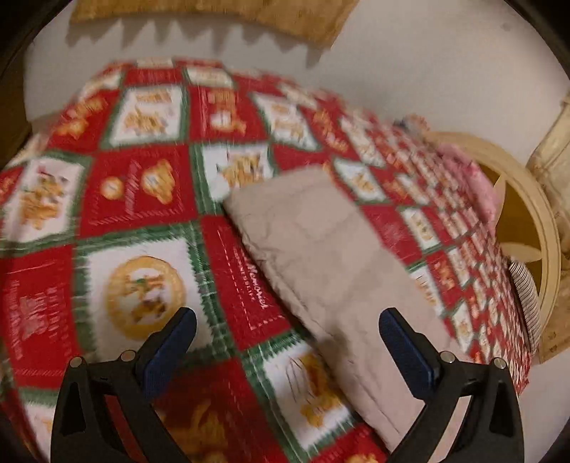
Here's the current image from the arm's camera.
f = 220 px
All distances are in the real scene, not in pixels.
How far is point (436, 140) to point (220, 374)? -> 1599 mm
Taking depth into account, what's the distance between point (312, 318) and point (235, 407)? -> 75 mm
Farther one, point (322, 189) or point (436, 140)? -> Point (436, 140)
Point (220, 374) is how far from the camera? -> 104 mm
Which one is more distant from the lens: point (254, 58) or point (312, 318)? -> Point (254, 58)
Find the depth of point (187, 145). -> 181 mm
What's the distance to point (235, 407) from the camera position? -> 97 mm
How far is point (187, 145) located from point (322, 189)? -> 140 mm
